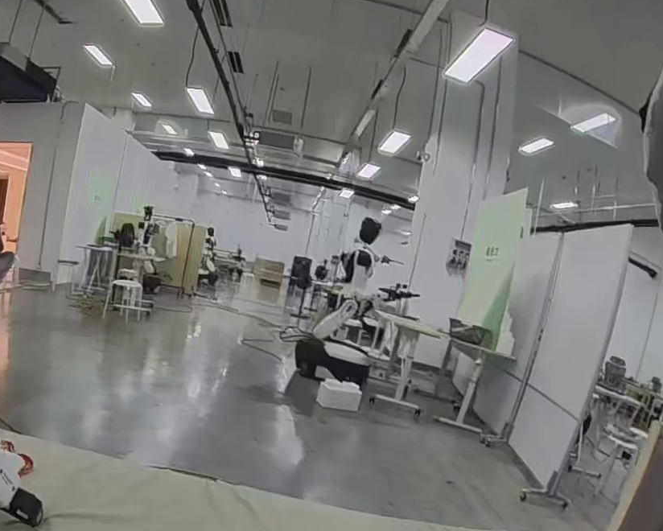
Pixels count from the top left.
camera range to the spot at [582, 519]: 242.9cm.
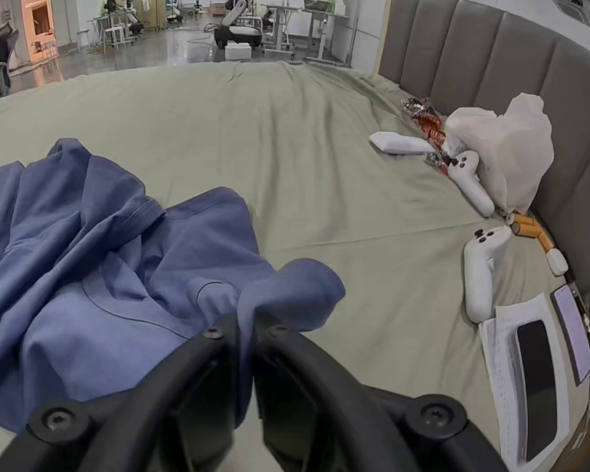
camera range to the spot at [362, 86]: 61.3cm.
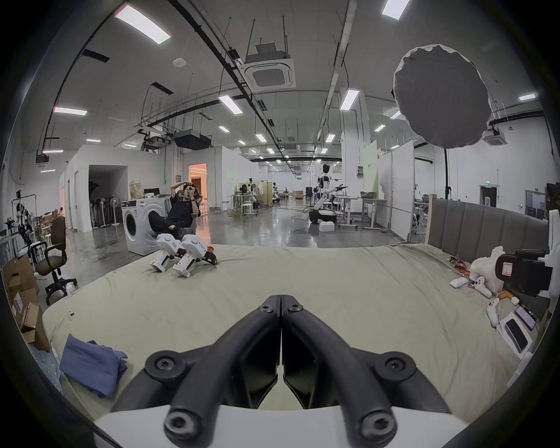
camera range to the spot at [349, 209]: 391.8cm.
